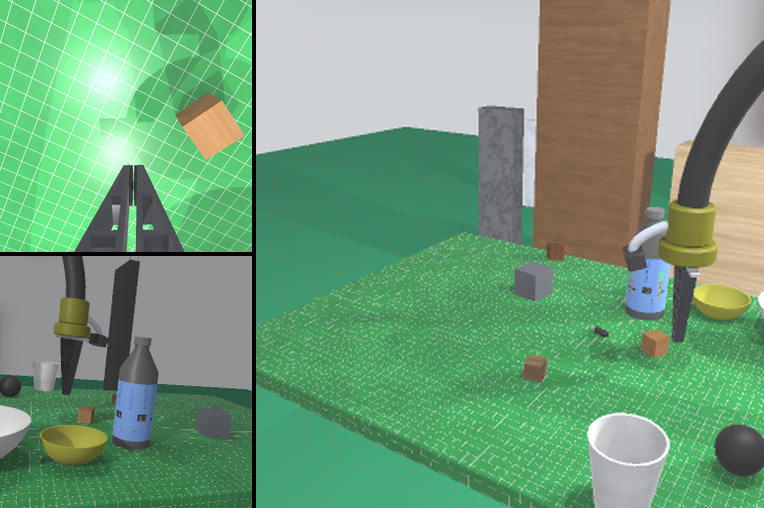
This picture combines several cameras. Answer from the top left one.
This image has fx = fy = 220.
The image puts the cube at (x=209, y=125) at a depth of 13.7 centimetres.
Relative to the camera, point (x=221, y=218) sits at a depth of 19.4 centimetres.
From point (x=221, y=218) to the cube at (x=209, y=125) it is 10.8 centimetres.
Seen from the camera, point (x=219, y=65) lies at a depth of 15.3 centimetres.
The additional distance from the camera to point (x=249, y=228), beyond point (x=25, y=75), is 3.1 centimetres.
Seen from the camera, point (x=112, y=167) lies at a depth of 18.4 centimetres.
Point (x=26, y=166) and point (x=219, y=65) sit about 17.4 centimetres from each other.
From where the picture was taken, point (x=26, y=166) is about 18.9 centimetres away.
